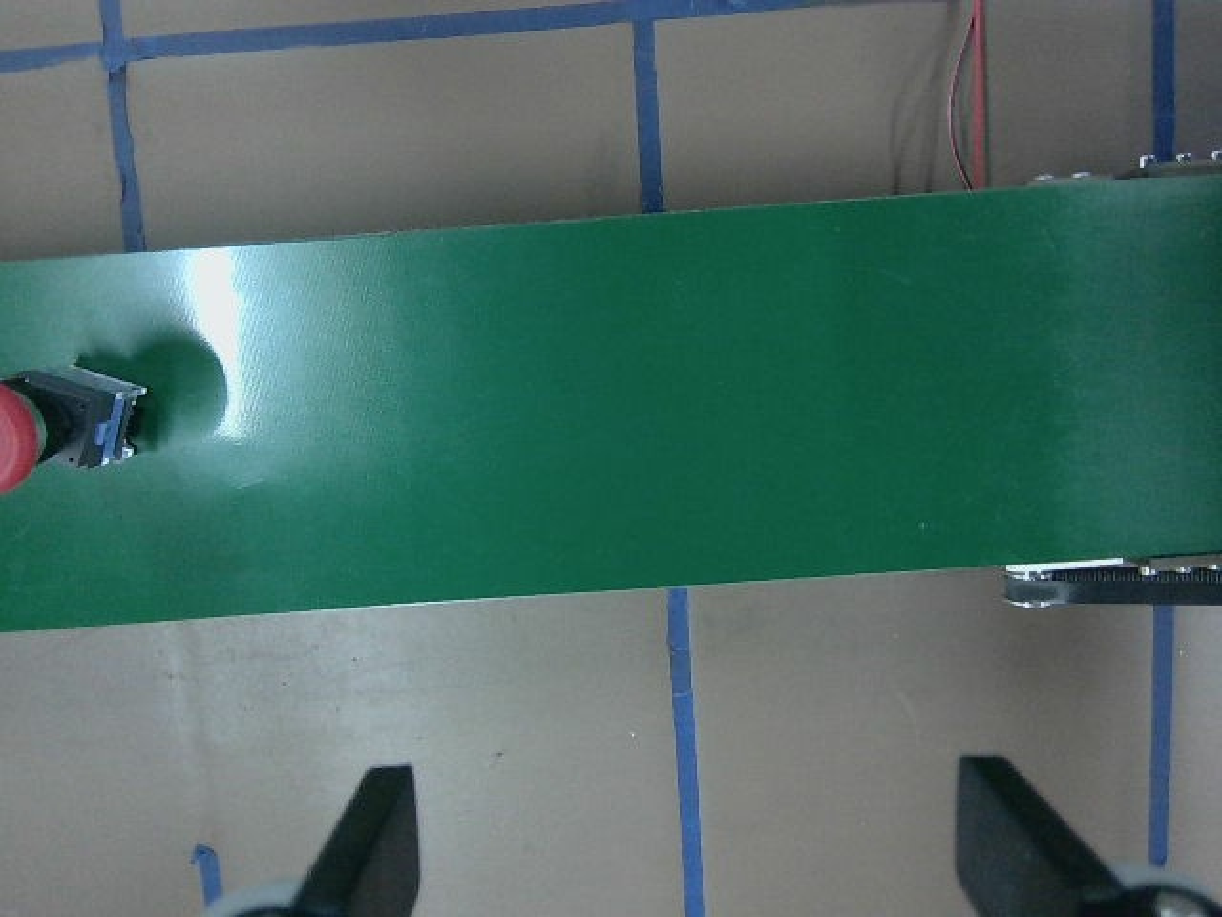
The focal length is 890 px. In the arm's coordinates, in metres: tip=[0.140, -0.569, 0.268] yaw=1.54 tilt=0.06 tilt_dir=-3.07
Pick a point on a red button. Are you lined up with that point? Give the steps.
Red button: at (20, 425)
Where the gripper would land: (649, 573)
Gap right in the picture ≈ -0.215 m
Gap up in the picture ≈ 0.066 m
Picture right, in the arm's axes = (cos(yaw), sin(yaw)) = (cos(1.54), sin(1.54)) = (0.031, 1.000)
Picture up, in the arm's axes = (-sin(yaw), cos(yaw)) = (-1.000, 0.031)
Move = gap right * picture right + gap up * picture up = -0.215 * (0.031, 1.000) + 0.066 * (-1.000, 0.031) = (-0.073, -0.213) m
New position = tip + move = (0.140, -0.569) + (-0.073, -0.213) = (0.067, -0.782) m
Length of the move = sqrt((-0.073)^2 + (-0.213)^2) = 0.225 m
Lined up (within 0.02 m)? 0.225 >= 0.02, so no
